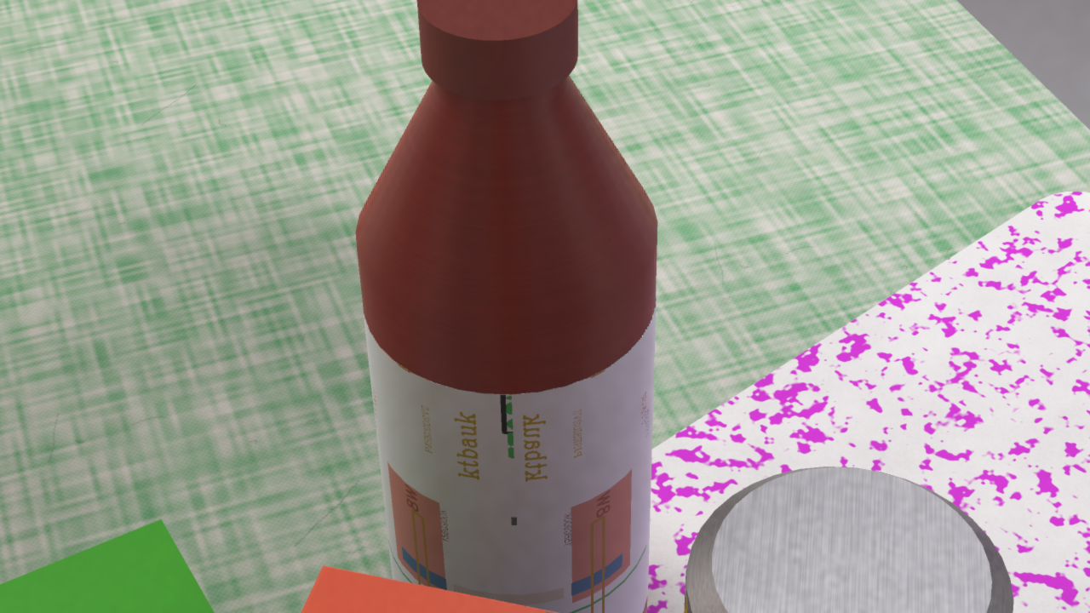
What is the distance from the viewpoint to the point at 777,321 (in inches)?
21.62

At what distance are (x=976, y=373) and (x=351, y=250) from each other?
0.192 metres

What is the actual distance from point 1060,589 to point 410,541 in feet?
0.558

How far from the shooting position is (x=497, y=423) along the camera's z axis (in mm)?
377

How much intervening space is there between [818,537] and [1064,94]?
1.881 meters

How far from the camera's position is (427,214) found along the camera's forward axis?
0.359 m

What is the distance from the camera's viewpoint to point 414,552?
418 mm

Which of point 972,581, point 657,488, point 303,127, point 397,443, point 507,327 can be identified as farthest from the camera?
point 303,127

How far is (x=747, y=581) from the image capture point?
0.985 feet

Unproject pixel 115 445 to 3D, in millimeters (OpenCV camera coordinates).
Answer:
(-119, 38, 515)

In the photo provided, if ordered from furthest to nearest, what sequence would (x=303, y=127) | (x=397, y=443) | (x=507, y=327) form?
(x=303, y=127) > (x=397, y=443) > (x=507, y=327)

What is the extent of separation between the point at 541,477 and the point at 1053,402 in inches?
7.69

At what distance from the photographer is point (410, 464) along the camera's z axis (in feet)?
1.305

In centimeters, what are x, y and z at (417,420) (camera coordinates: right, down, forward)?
(-2.6, 2.4, 38.5)

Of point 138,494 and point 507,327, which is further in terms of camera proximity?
point 138,494

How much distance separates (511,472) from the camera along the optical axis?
386mm

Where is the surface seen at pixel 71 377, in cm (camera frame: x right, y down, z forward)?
(-13.6, 2.0, 53.6)

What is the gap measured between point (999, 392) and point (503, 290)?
0.216 meters

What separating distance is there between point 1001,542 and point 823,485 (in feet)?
0.603

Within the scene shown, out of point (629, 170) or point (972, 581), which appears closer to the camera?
point (972, 581)

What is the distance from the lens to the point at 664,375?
53.3 cm

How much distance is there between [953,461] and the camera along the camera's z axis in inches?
19.87

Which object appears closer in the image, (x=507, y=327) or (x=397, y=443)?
(x=507, y=327)
